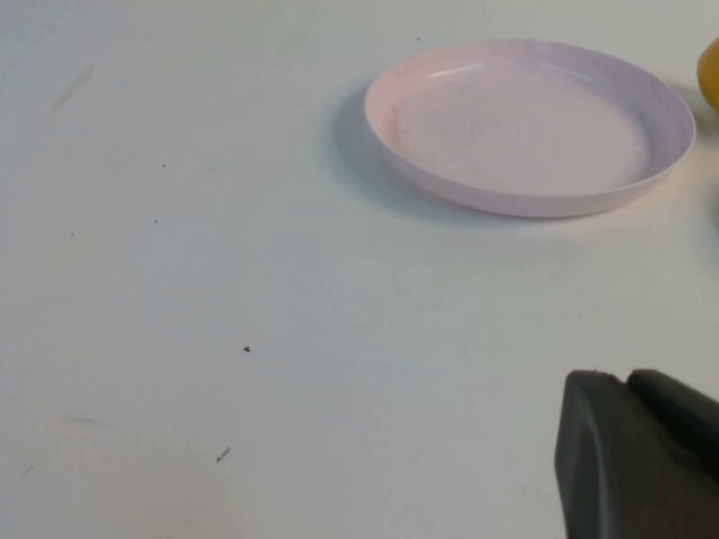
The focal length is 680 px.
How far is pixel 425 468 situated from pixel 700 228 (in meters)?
0.204

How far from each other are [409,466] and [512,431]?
4.2cm

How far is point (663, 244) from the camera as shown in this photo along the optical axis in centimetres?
33.7

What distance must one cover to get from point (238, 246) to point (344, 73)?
19.9cm

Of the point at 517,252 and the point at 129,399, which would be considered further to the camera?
the point at 517,252

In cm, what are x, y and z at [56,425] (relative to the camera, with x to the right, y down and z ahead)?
(-11.2, 5.3, 25.7)

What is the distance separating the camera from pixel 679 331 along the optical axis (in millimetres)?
293

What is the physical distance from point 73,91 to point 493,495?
0.381m

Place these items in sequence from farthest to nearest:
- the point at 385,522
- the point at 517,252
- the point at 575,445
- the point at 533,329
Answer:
the point at 517,252 > the point at 533,329 > the point at 385,522 > the point at 575,445

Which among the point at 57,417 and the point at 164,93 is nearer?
the point at 57,417

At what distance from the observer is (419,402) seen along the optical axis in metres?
0.264

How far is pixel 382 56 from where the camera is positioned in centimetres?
49.9

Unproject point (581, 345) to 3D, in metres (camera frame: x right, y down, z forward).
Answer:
(0.095, 0.025, 0.287)

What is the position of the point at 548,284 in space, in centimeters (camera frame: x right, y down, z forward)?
(8.9, 0.0, 31.6)

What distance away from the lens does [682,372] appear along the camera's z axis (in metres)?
0.277

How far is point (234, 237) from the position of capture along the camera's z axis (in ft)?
1.119

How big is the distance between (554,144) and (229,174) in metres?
0.189

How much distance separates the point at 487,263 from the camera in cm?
32.6

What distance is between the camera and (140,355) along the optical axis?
0.283m

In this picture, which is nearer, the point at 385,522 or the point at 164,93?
the point at 385,522

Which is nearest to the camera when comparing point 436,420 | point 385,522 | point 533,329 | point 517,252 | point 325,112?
point 385,522

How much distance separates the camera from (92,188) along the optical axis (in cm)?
37.3

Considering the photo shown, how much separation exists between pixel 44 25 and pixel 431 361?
446mm
